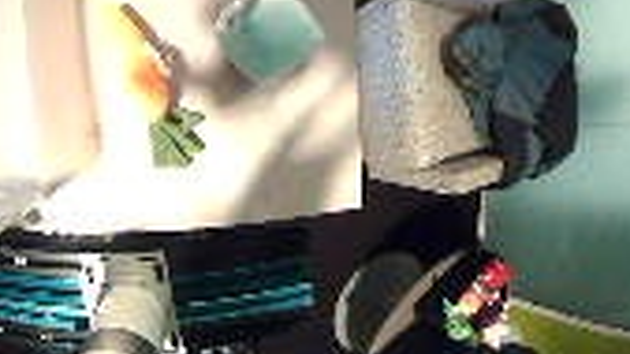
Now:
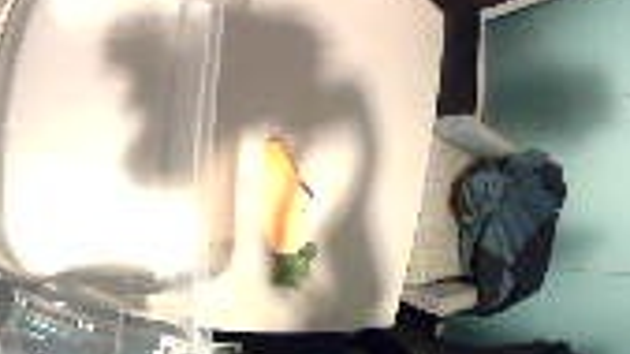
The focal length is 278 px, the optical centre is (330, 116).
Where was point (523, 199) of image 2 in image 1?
[530, 49]
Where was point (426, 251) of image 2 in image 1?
[429, 126]
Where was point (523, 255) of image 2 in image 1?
[546, 112]
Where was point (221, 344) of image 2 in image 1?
[140, 254]
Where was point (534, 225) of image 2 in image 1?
[550, 76]
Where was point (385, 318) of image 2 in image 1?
[346, 198]
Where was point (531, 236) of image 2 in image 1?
[549, 90]
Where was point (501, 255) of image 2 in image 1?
[520, 117]
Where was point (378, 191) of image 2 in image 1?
hidden
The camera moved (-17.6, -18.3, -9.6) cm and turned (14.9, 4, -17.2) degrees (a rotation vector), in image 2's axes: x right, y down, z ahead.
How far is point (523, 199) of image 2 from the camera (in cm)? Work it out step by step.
In image 1: (530, 49)
Lens distortion: too large to triangulate
Depth ≈ 120.6 cm
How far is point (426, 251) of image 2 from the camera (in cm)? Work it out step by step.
In image 1: (429, 126)
Lens distortion: too large to triangulate
Depth ≈ 106.0 cm
